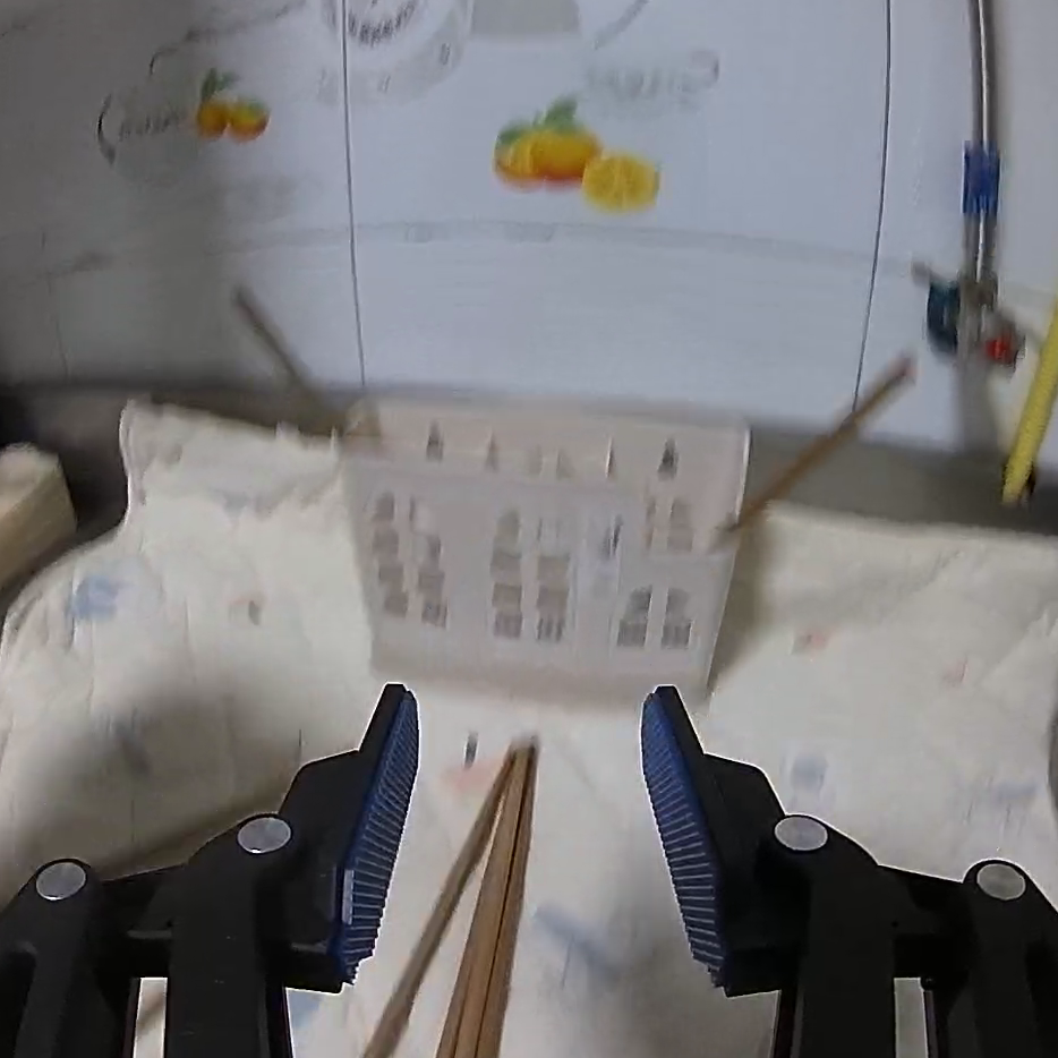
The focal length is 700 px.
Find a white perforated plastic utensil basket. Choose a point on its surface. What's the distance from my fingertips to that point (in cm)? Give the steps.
Where the fingertips would meet: at (529, 723), depth ≈ 12.9 cm
White perforated plastic utensil basket: at (528, 544), depth ≈ 32.0 cm
Forward = object depth - fingertip depth = 32.0 - 12.9 = 19.1 cm
Right of the fingertips ≈ 0.1 cm
Down from the fingertips ≈ -3.0 cm
Distance = √(forward² + right² + down²) = √(19.1² + 0.1² + (-3.0)²) = 19.3 cm
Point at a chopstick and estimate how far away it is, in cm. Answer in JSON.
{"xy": [384, 1040], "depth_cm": 20.8}
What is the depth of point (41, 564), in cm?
50.3
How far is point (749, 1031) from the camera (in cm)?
20.8
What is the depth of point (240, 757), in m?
0.33
